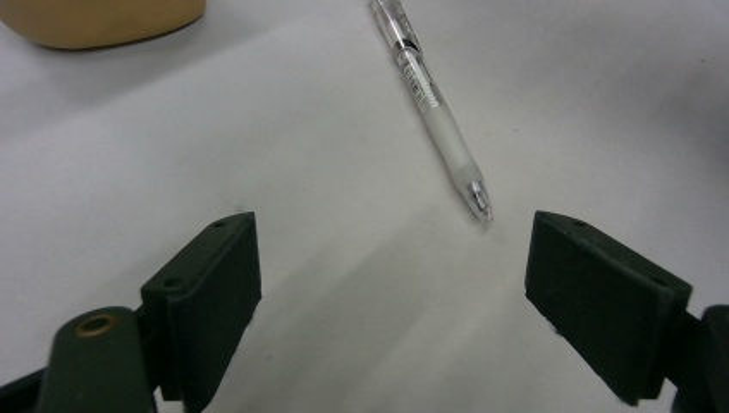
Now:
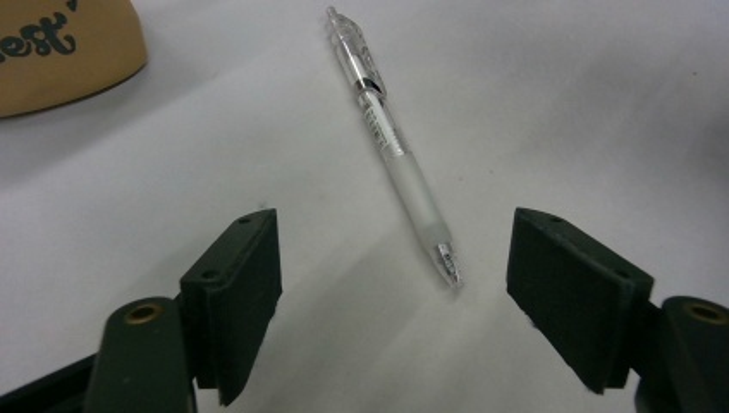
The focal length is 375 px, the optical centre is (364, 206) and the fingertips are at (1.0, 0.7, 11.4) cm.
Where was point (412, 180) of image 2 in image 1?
[446, 126]
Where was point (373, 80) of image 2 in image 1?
[412, 40]
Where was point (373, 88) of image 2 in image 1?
[412, 47]
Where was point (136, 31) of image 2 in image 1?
out of view
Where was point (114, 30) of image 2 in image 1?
out of view
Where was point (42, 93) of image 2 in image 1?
[116, 29]
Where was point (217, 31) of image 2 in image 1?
out of view
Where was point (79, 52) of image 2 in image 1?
out of view
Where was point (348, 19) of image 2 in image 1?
out of view
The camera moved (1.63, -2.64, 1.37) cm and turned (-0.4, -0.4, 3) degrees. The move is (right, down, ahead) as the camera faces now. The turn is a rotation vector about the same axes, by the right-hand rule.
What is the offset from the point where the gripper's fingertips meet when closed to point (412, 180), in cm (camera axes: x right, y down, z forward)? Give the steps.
In image 1: (446, 126)
Lens distortion: small
With the camera's turn undone = (446, 126) rotated by (0.4, 0.4, -3) degrees = (444, 119)
Parallax in y = 119 - 180 = -61 px
Pixels from centre = 119 - 206 = -87 px
Depth = (focal length * move down - pixels from centre * move ahead) / parallax = (375 * (-2.64) - (-87) * 1.37) / (-61) = (-990 - (-119.19)) / (-61) = -870.81 / (-61) = 14.3 cm
Right of the camera = (x - centre x) * depth / focal length = (412 - 364) * 14.3 / 375 = 1.8 cm
Down from the camera = (y - centre y) * depth / focal length = (180 - 206) * 14.3 / 375 = -1.0 cm
From the fingertips = (right, down, depth) - fingertips = (1.8, -1.0, 14.3) - (1.0, 0.7, 11.4) = (0.8, -1.7, 2.9) cm
Would closing now pinch that exact spot? no
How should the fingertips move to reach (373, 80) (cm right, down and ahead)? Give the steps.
In image 1: (412, 40)
Lens distortion: small
With the camera's turn undone = (412, 40) rotated by (0.4, 0.4, -3) degrees = (406, 34)
Parallax in y = 34 - 80 = -46 px
Pixels from centre = 34 - 206 = -172 px
Depth = (focal length * move down - pixels from centre * move ahead) / parallax = (375 * (-2.64) - (-172) * 1.37) / (-46) = (-990 - (-235.64)) / (-46) = -754.36 / (-46) = 16.4 cm
Right of the camera = (x - centre x) * depth / focal length = (373 - 364) * 16.4 / 375 = 0.4 cm
Down from the camera = (y - centre y) * depth / focal length = (80 - 206) * 16.4 / 375 = -5.5 cm
From the fingertips = (right, down, depth) - fingertips = (0.4, -5.5, 16.4) - (1.0, 0.7, 11.4) = (-0.6, -6.2, 5.0) cm
Would closing now pinch that exact spot? no
